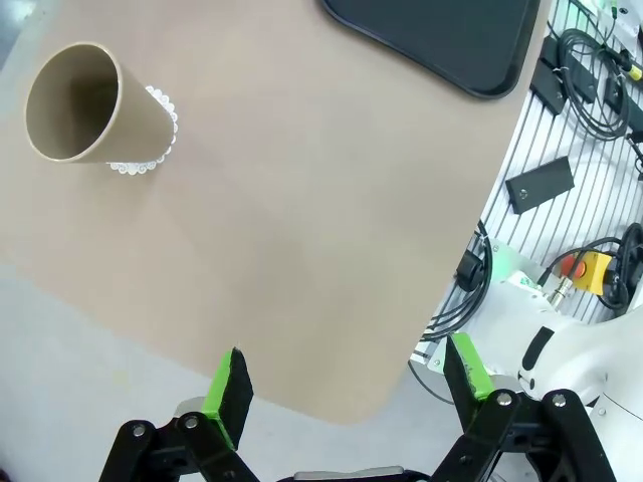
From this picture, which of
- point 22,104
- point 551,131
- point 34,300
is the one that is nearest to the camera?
point 22,104

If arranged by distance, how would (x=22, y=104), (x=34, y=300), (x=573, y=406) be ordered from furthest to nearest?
(x=34, y=300), (x=22, y=104), (x=573, y=406)

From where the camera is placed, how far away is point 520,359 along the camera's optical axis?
1.361 ft

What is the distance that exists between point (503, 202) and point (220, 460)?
594 millimetres

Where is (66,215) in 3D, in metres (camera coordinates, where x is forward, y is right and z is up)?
(0.350, -0.296, 0.035)

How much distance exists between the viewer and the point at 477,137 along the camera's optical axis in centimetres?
38.8

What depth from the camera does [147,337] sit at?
1.253 feet

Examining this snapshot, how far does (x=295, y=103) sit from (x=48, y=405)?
1.779 meters

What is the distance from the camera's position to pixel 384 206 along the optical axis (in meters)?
0.388

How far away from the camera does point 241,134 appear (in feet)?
1.183

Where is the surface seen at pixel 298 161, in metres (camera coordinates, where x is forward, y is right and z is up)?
(0.371, -0.024, 0.087)

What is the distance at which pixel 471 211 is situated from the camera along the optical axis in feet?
1.312

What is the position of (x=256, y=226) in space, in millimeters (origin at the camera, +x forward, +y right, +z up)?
(377, -68, 20)

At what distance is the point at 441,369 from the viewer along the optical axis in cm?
56.5

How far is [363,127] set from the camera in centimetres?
37.3

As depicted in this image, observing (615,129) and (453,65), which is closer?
(453,65)

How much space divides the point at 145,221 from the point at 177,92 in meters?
0.143

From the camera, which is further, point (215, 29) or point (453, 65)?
point (453, 65)

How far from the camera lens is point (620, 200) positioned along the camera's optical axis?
0.589m

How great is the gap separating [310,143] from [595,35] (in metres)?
0.717

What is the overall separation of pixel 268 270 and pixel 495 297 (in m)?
0.356

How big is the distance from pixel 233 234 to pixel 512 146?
477 millimetres

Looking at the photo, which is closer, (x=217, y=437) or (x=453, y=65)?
(x=217, y=437)
